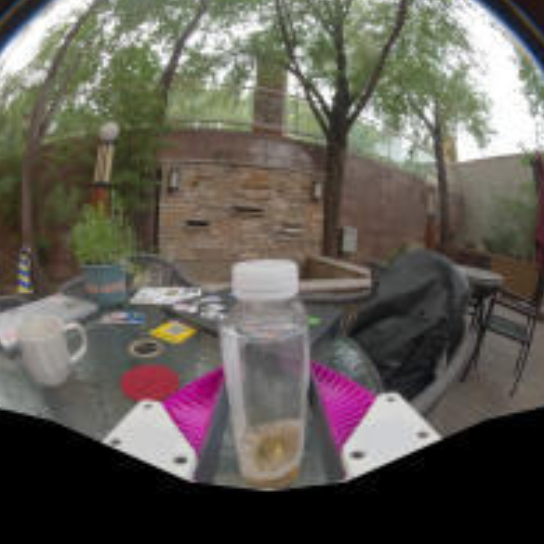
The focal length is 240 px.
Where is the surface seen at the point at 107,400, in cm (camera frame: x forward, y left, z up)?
(22.0, 20.7, -16.4)

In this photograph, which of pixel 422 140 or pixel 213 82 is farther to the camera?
pixel 422 140

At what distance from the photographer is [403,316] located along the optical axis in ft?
1.767

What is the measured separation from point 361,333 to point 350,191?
3.818 meters

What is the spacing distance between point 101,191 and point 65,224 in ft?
3.108

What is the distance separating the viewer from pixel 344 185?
3.855 m

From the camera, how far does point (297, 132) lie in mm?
3420

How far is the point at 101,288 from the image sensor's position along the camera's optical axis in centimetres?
51.9

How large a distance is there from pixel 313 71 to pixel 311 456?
4.373 m

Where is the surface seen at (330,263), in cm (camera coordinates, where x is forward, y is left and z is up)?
(325.7, -79.7, 11.3)

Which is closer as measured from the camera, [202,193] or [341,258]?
[202,193]

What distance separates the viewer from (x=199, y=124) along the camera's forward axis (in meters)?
2.870

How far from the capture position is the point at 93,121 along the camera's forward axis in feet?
6.349

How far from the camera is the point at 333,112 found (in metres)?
3.103

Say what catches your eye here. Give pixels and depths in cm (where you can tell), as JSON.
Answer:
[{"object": "potted plant", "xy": [101, 241], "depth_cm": 51.0}, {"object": "white mug", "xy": [51, 350]}, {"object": "dark chair", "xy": [403, 308], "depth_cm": 53.9}, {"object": "clear plastic bottle", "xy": [266, 372]}, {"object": "garden table", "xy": [12, 378]}]

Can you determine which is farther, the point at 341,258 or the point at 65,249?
the point at 341,258

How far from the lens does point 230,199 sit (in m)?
3.153

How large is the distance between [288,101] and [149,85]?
2213 millimetres
